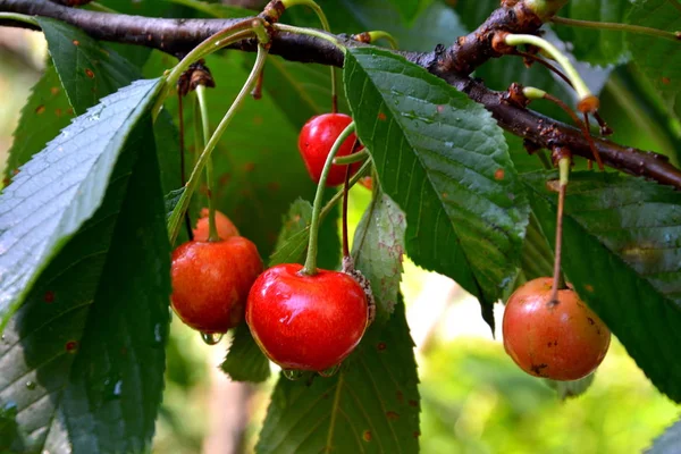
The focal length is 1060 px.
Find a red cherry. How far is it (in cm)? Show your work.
Pixel: (307, 317)
Opposite edges: (246, 308), (366, 326)
Size in the image = sqrt((366 - 246)^2 + (326 - 308)^2) = 121 px
True size ≈ 2.2 cm
Depth = focal length * true size / size in the image = 1060 * 2.2 / 121 = 19.3 cm
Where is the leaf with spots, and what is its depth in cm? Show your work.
Pixel: (442, 170)
Opposite edges: (369, 48), (505, 286)
Size in the image = sqrt((505 - 369)^2 + (286 - 48)^2) = 274 px
True size ≈ 5.1 cm
Depth = focal length * true size / size in the image = 1060 * 5.1 / 274 = 19.7 cm
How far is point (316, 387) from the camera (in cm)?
25.0
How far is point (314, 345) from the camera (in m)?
0.194
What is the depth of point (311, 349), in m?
0.194
